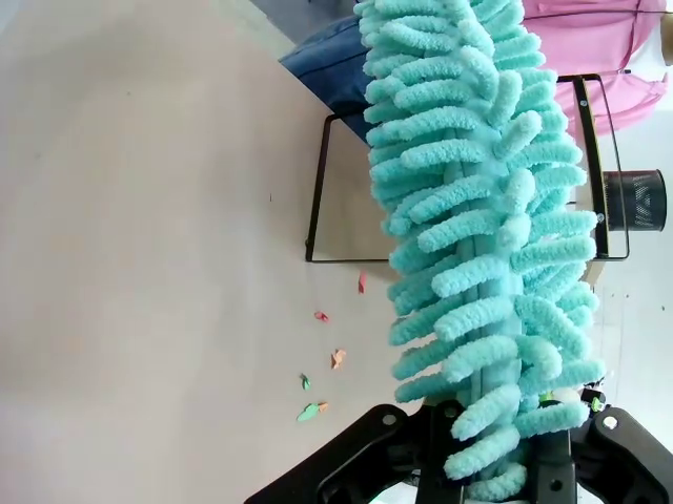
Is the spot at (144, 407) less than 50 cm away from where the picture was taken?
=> Yep
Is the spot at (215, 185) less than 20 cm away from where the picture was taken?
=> Nope
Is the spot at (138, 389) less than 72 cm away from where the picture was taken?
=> Yep
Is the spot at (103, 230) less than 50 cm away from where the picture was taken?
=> Yep
